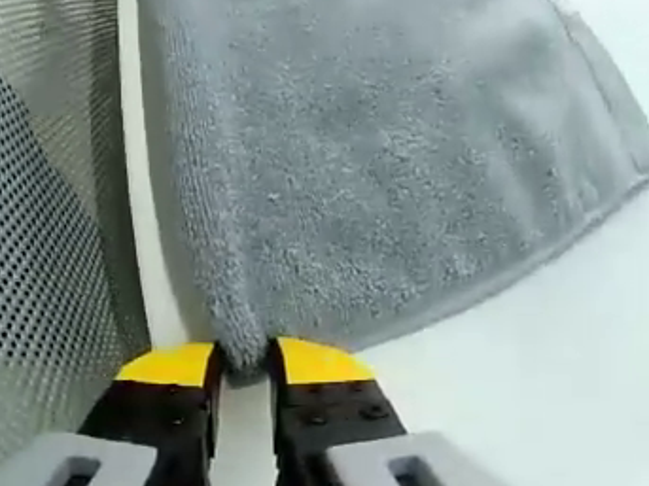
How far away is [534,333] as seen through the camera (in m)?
0.167

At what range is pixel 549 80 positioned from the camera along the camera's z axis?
0.717 ft

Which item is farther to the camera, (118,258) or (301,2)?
(301,2)

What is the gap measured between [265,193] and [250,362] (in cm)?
6.0

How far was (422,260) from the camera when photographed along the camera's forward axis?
0.153 metres

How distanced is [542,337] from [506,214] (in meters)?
0.062

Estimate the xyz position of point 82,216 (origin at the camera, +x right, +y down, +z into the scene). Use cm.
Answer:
(-8.6, -0.7, 12.5)

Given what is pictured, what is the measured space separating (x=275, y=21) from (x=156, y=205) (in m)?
0.105

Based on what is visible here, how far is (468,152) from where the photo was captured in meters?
0.176

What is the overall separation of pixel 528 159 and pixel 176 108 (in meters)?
0.174

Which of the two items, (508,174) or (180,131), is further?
(508,174)

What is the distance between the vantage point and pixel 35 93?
106 millimetres

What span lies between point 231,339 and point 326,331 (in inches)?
1.26

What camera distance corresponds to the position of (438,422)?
14.3 centimetres

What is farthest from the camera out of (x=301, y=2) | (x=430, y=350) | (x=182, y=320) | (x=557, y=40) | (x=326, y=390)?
(x=557, y=40)

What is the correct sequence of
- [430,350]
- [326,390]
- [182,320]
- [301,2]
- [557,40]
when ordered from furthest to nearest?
[557,40], [301,2], [430,350], [182,320], [326,390]

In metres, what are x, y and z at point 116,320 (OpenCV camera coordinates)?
(-0.072, 0.031, 0.129)

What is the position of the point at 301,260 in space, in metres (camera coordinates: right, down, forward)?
(-0.008, 0.006, 0.139)

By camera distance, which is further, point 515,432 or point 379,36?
point 379,36

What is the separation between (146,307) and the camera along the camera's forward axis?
0.408 ft

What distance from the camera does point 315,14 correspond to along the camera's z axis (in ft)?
0.571

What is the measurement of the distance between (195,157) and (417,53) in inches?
4.94

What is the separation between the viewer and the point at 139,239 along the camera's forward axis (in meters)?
0.128
